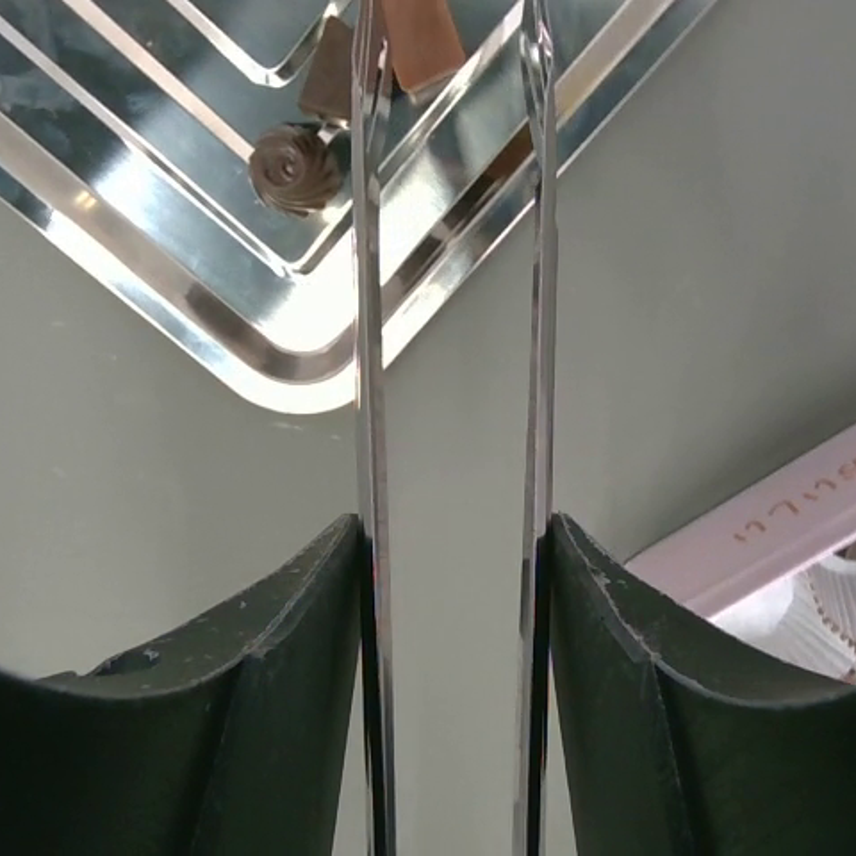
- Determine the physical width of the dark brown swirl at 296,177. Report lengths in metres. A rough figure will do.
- That'd be about 0.03 metres.
